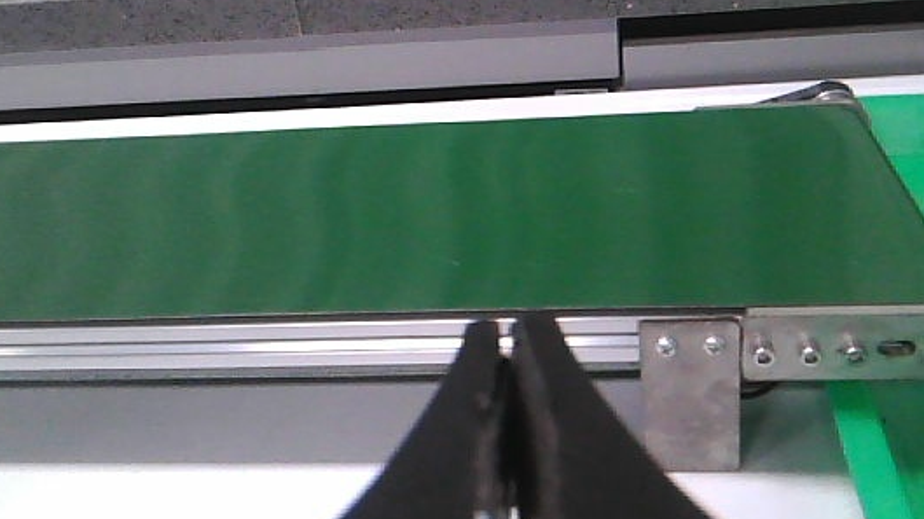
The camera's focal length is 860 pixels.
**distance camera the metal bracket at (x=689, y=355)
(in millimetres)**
About 294 millimetres

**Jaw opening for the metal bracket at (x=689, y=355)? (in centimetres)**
About 3.3 centimetres

